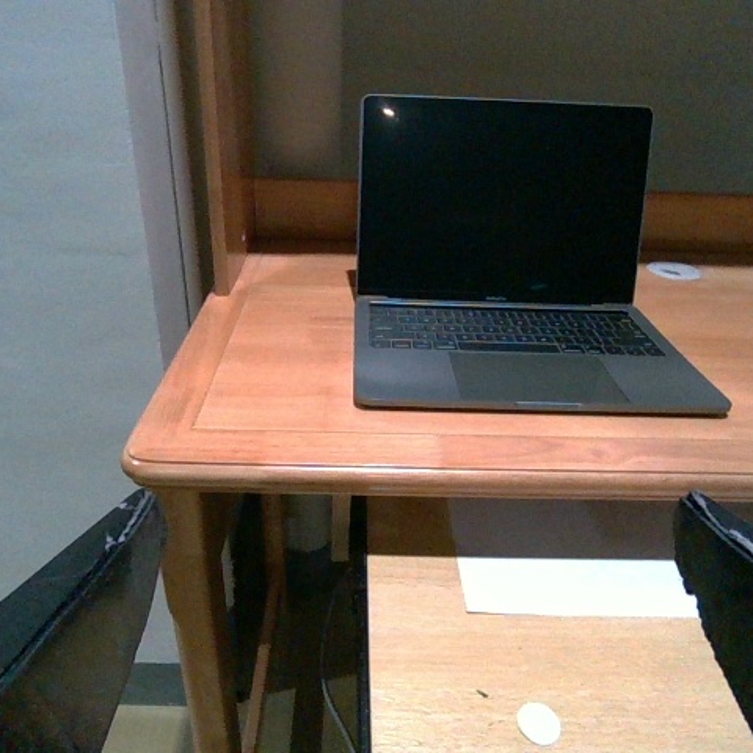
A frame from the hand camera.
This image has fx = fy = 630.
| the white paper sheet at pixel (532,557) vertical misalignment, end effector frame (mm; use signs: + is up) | -239 |
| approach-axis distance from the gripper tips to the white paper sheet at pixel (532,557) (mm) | 227 |
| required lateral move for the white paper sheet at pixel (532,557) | right |
